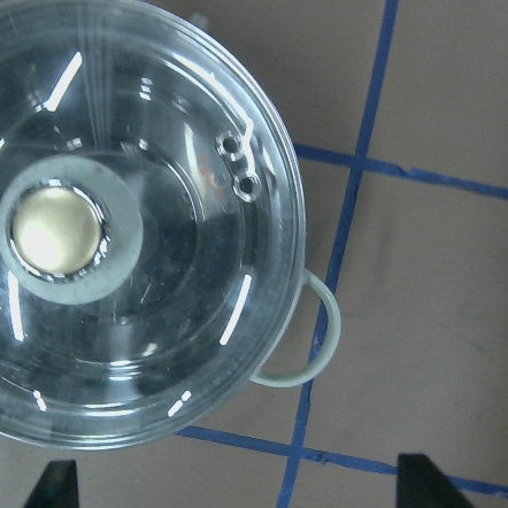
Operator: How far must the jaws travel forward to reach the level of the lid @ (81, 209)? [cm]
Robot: 7.6
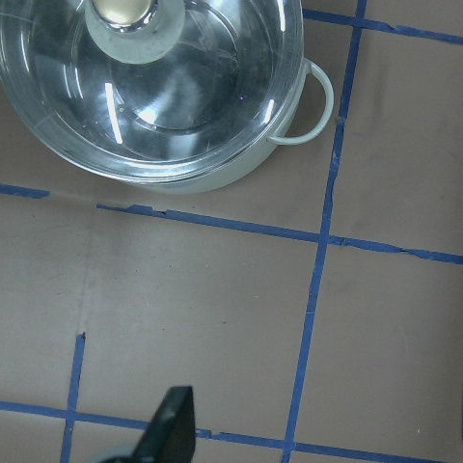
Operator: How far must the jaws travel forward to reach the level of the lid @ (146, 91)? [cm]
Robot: 25.7
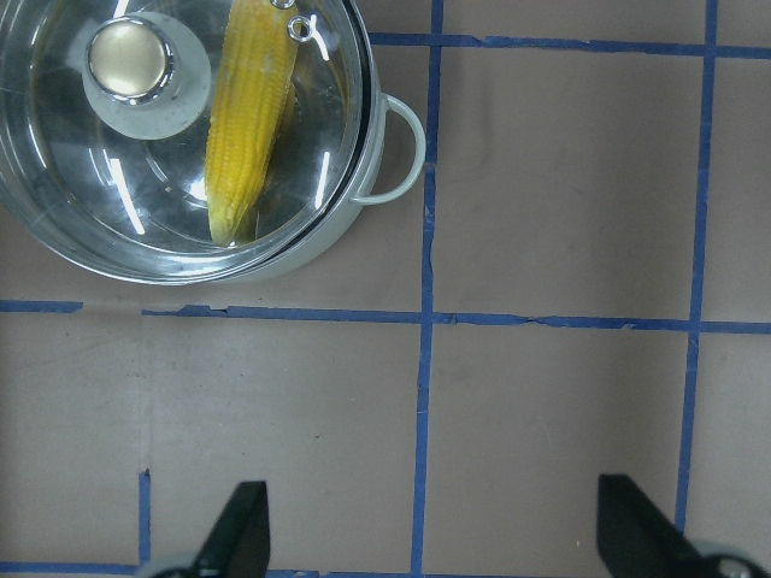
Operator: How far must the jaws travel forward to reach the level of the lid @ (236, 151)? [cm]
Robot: 24.0
